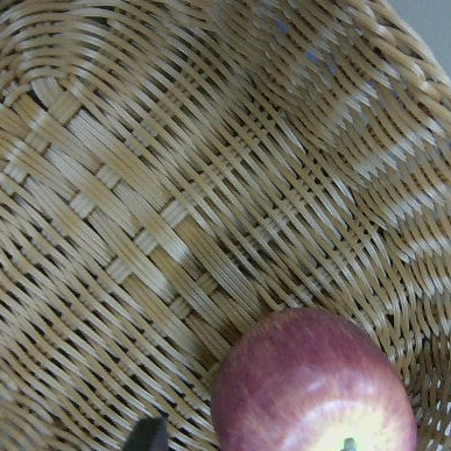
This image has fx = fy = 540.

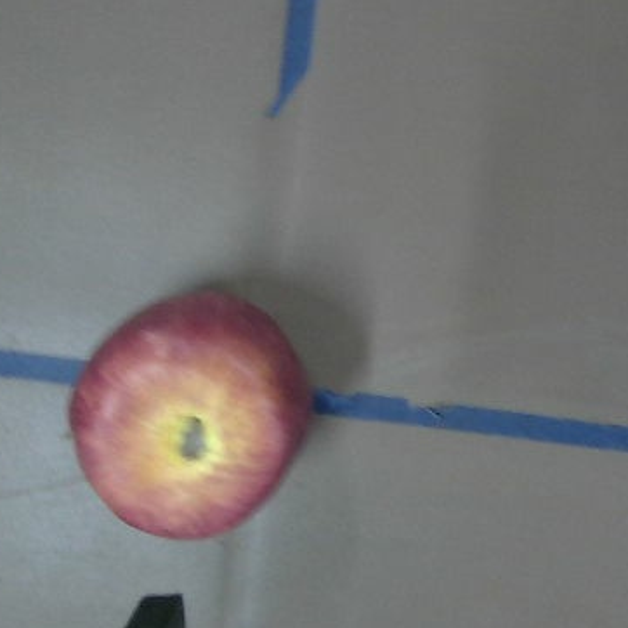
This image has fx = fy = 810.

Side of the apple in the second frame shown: left.
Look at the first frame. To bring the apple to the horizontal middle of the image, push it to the left.
